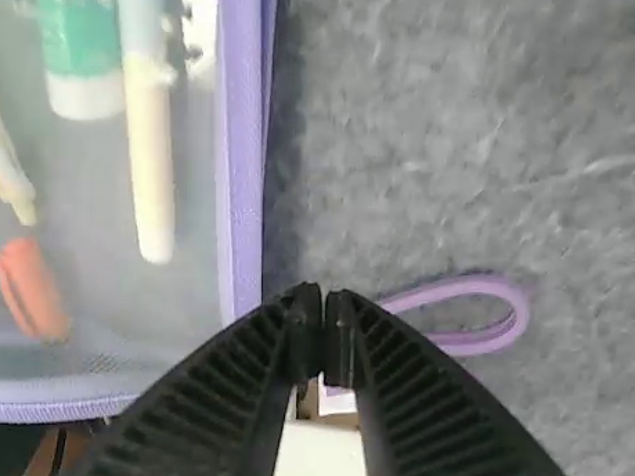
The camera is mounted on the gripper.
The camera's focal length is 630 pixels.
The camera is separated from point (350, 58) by 18 cm.
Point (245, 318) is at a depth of 12 cm.
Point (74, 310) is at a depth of 25 cm.
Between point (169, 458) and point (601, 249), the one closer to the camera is point (169, 458).
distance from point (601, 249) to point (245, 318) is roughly 14 cm
